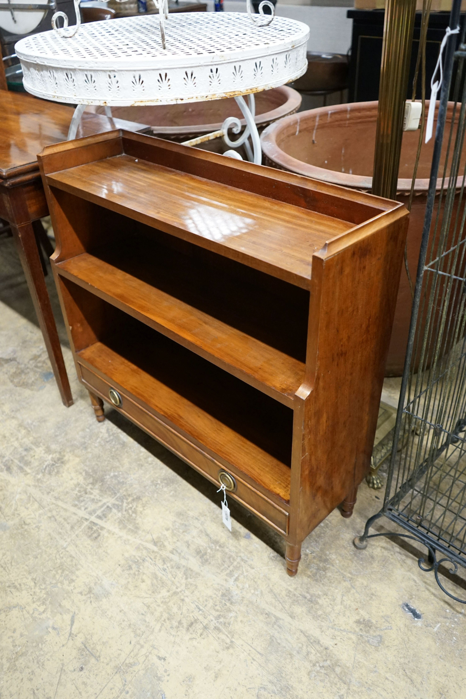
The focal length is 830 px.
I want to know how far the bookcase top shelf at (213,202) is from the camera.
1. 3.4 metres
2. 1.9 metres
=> 2
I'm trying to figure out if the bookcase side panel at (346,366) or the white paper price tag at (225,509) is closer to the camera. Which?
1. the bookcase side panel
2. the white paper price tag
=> 1
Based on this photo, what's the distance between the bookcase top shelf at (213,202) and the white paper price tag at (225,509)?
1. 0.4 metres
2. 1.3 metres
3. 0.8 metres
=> 3
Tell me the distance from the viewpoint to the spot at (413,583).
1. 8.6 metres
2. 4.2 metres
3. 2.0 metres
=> 3
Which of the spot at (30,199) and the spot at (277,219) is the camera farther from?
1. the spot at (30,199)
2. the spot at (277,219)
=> 1
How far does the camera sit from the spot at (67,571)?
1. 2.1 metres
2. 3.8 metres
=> 1
